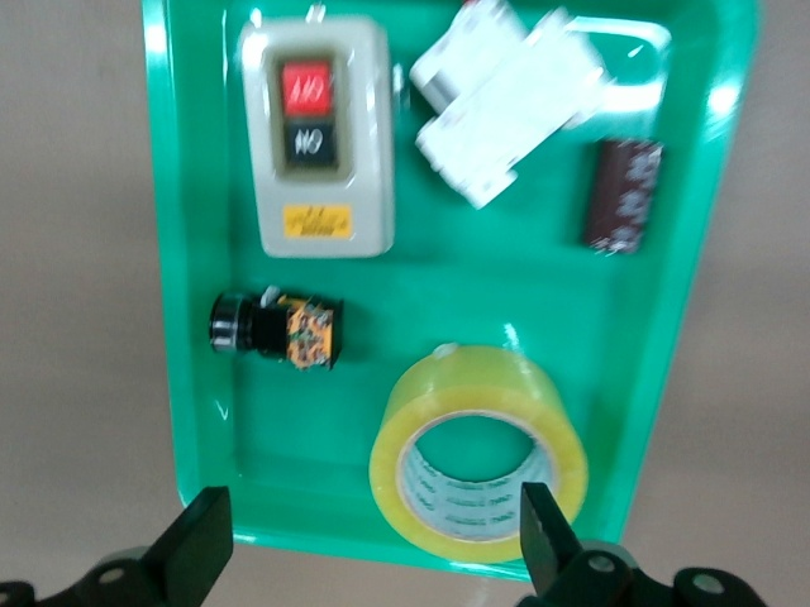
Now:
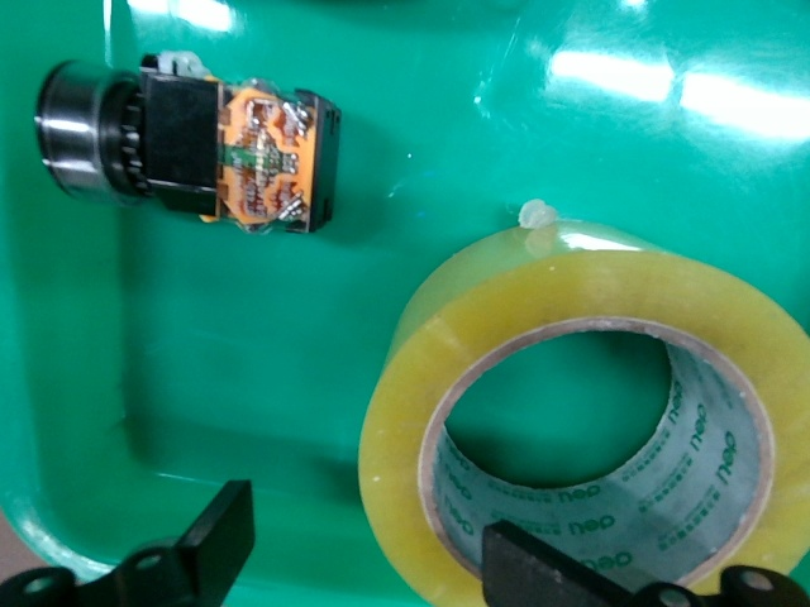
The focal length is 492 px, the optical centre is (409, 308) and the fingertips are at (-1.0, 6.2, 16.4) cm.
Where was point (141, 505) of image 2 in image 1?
[245, 498]
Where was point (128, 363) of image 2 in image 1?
[236, 423]
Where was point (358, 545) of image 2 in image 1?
[370, 519]
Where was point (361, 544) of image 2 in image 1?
[371, 518]
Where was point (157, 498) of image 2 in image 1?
[252, 496]
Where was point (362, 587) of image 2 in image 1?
[374, 539]
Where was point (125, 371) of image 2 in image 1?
[235, 427]
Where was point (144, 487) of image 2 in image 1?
[245, 489]
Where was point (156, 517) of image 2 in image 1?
[253, 507]
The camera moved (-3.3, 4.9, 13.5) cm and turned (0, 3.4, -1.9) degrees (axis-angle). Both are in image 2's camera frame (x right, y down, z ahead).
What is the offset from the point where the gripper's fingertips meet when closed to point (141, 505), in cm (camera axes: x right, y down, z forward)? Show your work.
In image 1: (245, 498)
Lens distortion: small
Without the rotation = (245, 498) rotated by (0, -3.4, 1.9) degrees = (205, 496)
Parallax in x = 205 - 141 = 64 px
Pixels from centre = 205 - 409 = -204 px
Depth = (focal length × move right - pixels from centre × move ahead) / parallax = (492 × (-3.3) - (-204) × 13.5) / 64 = (-1623.6 - (-2754)) / 64 = 1130.4 / 64 = 17.7 cm
Right of the camera ≈ -9.8 cm
Down from the camera ≈ 7.2 cm
Offset = (right, down, depth) - fingertips = (-9.8, 7.2, 17.7) - (-1.0, 6.2, 16.4) = (-8.8, 1.0, 1.3) cm
Between the fingers? no
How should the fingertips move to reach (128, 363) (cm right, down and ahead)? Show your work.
In image 1: (236, 423)
Lens distortion: small
Without the rotation = (236, 423) rotated by (0, -3.4, 1.9) degrees = (199, 419)
Parallax in x = 199 - 128 = 71 px
Pixels from centre = 199 - 409 = -210 px
Depth = (focal length × move right - pixels from centre × move ahead) / parallax = (492 × (-3.3) - (-210) × 13.5) / 71 = (-1623.6 - (-2835)) / 71 = 1211.4 / 71 = 17.1 cm
Right of the camera = (x - centre x) × depth / focal length = (128 - 409) × 17.1 / 492 = -9.8 cm
Down from the camera = (y - centre y) × depth / focal length = (363 - 308) × 17.1 / 492 = 1.9 cm
Offset = (right, down, depth) - fingertips = (-9.8, 1.9, 17.1) - (-1.0, 6.2, 16.4) = (-8.8, -4.3, 0.7) cm
Between the fingers? no
